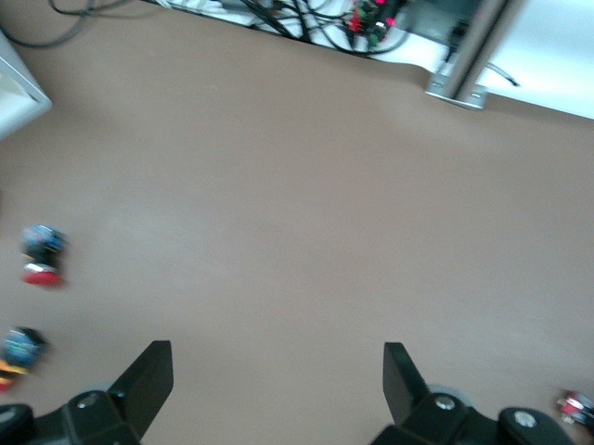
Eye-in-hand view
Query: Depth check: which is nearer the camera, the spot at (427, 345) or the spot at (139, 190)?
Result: the spot at (427, 345)
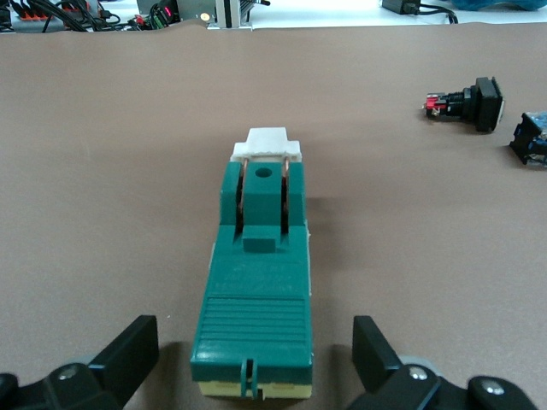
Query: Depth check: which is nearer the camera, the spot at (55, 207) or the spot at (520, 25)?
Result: the spot at (55, 207)
